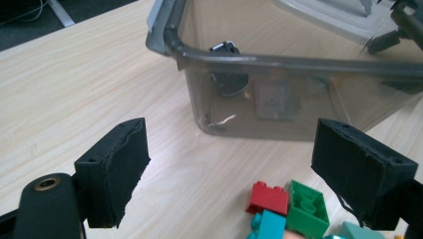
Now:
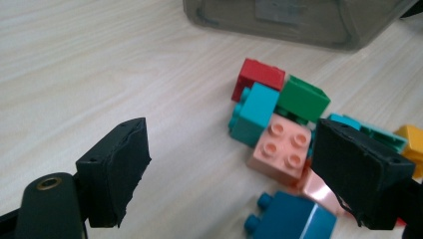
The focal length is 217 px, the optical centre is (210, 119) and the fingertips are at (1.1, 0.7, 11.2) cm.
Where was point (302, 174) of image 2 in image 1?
out of view
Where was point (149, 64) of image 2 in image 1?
[172, 181]
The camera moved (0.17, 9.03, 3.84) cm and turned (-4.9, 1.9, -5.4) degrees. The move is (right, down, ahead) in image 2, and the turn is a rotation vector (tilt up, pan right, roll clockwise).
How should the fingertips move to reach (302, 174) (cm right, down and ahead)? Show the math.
Same point in image 1: out of view, so can't triangulate
Depth ≈ 13.4 cm
Right of the camera ≈ 5.8 cm
Down from the camera ≈ 3.5 cm
From the fingertips = (right, down, depth) − fingertips = (5.8, 3.5, 13.4) − (1.1, 0.7, 11.2) = (4.7, 2.8, 2.2) cm
Would closing now pinch that exact spot? no
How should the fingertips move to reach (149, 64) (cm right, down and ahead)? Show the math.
Same point in image 1: (172, 181)
Lens distortion: small
Without the rotation = (172, 181) rotated by (4.9, -1.9, 5.4) degrees = (161, 158)
Parallax in y = 158 − 64 = 94 px
Pixels from centre = 158 − 119 = 39 px
Depth = (focal length × move down − pixels from centre × move ahead) ÷ parallax = (217 × 9.03 − 39 × 3.84) ÷ 94 = (1959.51 − 149.76) ÷ 94 = 1809.75 ÷ 94 = 19.3 cm
Right of the camera = (x − centre x) × depth ÷ focal length = (149 − 210) × 19.3 ÷ 217 = -5.4 cm
Down from the camera = (y − centre y) × depth ÷ focal length = (64 − 119) × 19.3 ÷ 217 = -4.9 cm
From the fingertips = (right, down, depth) − fingertips = (-5.4, -4.9, 19.3) − (1.1, 0.7, 11.2) = (-6.5, -5.6, 8.1) cm
Would closing now pinch that exact spot? no
